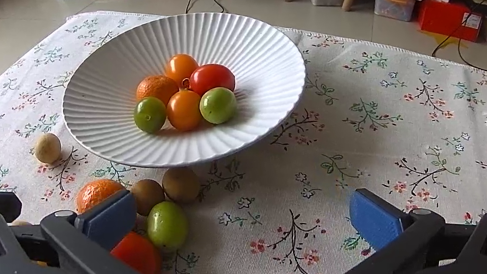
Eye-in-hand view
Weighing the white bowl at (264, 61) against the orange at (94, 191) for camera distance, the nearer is the orange.
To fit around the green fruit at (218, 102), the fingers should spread 2.7 centimetres.
